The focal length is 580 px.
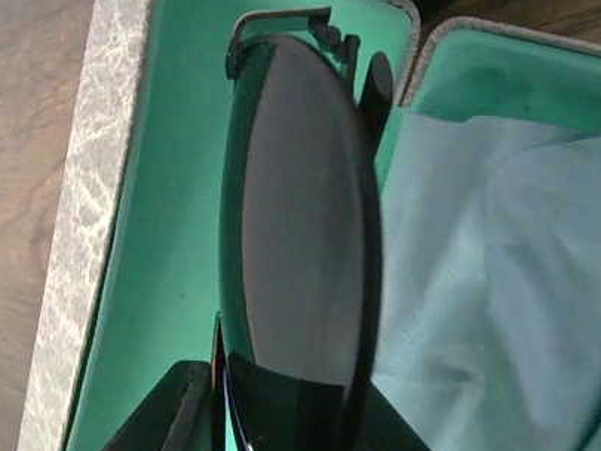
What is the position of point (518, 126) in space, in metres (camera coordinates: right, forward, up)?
(0.042, 0.115, 0.019)

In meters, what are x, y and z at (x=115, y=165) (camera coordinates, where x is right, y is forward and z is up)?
(-0.029, 0.087, 0.009)

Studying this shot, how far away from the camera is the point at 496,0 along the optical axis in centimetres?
13.0

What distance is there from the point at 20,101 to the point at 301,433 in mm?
398

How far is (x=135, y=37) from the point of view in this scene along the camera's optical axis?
80 mm

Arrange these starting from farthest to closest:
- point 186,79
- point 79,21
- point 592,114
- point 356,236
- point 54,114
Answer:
point 54,114 > point 79,21 > point 592,114 > point 186,79 > point 356,236

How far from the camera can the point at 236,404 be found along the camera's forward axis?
0.271 feet

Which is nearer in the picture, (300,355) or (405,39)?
(300,355)

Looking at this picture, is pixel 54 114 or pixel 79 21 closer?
pixel 79 21

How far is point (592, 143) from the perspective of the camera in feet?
0.351

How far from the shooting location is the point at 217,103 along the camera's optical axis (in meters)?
0.095

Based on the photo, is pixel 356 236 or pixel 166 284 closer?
pixel 356 236

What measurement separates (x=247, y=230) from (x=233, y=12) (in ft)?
0.117

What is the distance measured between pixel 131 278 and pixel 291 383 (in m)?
0.038

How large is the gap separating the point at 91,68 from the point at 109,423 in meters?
0.066

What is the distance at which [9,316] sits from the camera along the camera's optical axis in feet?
1.339

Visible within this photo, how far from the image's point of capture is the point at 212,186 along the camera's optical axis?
0.333 feet

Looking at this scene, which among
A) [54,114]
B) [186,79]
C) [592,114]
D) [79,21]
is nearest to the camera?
[186,79]

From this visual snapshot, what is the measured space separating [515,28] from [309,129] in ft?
0.256

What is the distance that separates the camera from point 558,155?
110mm

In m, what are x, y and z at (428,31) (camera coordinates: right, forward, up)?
(0.031, 0.143, 0.048)

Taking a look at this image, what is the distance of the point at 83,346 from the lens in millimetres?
98
